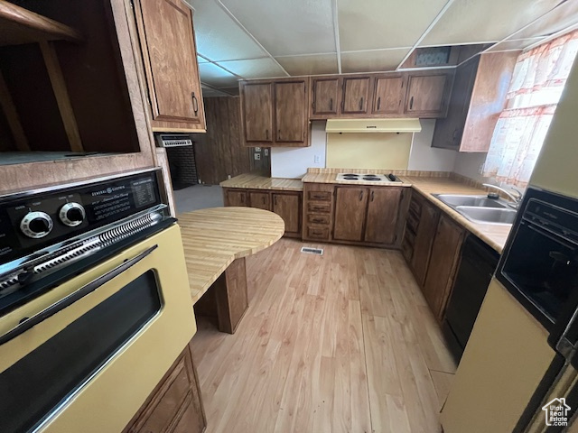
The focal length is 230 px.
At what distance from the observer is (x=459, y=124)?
8.04 ft

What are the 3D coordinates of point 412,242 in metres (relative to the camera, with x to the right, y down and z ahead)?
(1.44, 0.30, 2.68)

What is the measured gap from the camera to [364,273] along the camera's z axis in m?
2.68

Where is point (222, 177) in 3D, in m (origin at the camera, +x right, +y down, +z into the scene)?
(-1.91, -1.13, 6.60)

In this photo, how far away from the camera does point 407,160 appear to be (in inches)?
128

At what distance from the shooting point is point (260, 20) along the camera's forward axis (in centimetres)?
160

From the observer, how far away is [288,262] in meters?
2.92

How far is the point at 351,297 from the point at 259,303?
0.92m

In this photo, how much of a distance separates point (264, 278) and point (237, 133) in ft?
15.1

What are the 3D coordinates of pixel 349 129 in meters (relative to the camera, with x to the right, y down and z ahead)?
(0.77, -1.12, 2.94)

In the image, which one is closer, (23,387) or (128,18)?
(23,387)

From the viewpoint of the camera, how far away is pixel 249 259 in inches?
119

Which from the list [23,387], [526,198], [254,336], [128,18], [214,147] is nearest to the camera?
[23,387]

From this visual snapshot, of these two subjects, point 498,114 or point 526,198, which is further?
point 498,114

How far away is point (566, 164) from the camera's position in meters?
0.68

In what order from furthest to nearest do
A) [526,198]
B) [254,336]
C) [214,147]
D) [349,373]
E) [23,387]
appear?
[214,147] > [254,336] > [349,373] > [526,198] > [23,387]

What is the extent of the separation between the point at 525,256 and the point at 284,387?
147cm

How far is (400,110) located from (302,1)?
6.36 ft

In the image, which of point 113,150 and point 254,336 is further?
point 254,336

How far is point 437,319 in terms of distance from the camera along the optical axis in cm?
194

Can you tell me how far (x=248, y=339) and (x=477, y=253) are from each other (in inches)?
67.7

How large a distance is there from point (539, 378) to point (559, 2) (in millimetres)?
2031

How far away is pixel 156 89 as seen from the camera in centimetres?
108
